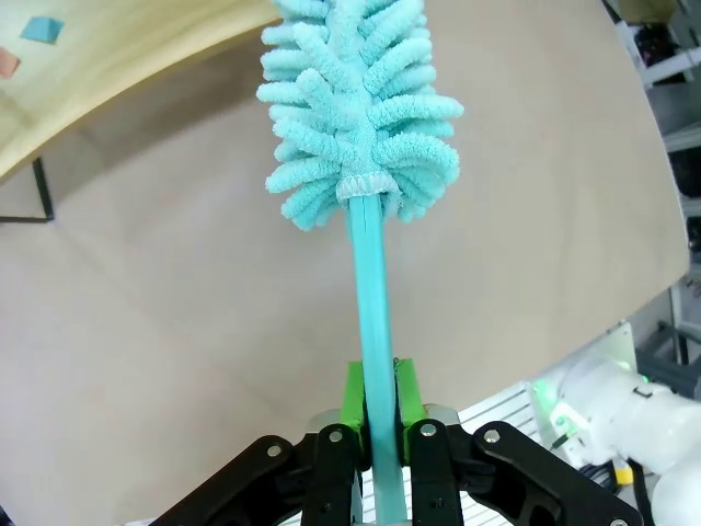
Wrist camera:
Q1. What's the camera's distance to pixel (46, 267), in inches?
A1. Around 14.5 in.

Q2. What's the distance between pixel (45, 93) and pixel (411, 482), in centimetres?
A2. Best guess: 33.2 cm.

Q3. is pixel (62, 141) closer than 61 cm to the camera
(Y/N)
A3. Y.

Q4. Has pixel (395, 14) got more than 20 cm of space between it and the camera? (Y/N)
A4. N.

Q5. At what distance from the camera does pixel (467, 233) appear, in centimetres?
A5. Its depth is about 42.2 cm.

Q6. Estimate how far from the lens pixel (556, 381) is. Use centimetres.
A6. About 60.9 cm.

